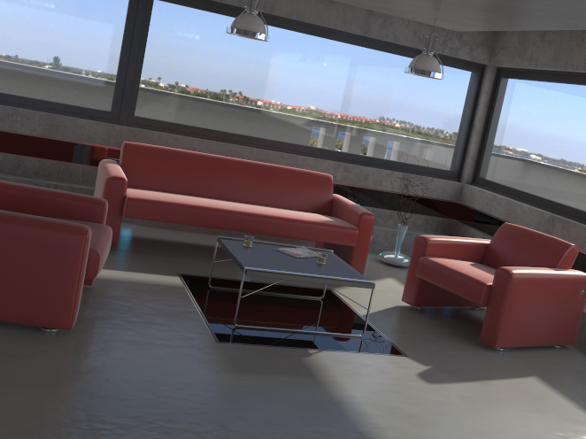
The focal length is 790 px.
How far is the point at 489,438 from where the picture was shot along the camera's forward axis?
4.47 m

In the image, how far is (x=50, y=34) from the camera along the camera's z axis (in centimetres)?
813

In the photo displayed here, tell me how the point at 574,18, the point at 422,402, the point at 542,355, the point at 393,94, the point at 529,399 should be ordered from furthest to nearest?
1. the point at 393,94
2. the point at 542,355
3. the point at 574,18
4. the point at 529,399
5. the point at 422,402

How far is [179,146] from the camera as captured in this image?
28.3 ft

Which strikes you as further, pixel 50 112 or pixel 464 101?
pixel 464 101

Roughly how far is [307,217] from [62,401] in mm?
3989

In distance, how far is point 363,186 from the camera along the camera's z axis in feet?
30.8

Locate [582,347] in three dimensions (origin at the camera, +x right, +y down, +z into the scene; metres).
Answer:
(2.53, 1.12, 6.81)

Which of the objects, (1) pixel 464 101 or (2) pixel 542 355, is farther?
(1) pixel 464 101

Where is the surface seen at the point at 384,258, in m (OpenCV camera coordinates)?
(1.02, 0.44, 8.70)

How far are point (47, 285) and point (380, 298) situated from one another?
3343 millimetres

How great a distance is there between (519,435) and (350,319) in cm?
197

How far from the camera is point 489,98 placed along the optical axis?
31.6 feet

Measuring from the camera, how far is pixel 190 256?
291 inches

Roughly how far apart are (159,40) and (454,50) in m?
3.50

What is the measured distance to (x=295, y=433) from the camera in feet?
13.4

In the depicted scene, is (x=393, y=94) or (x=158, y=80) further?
(x=393, y=94)

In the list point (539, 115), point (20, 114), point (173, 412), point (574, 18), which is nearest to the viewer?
point (173, 412)

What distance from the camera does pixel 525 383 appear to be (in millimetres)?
5546

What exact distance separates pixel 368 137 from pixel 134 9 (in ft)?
10.1

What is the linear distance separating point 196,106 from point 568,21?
13.9ft

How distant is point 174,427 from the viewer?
3.88 metres

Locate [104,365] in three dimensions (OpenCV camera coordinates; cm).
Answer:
(-105, 82, 447)
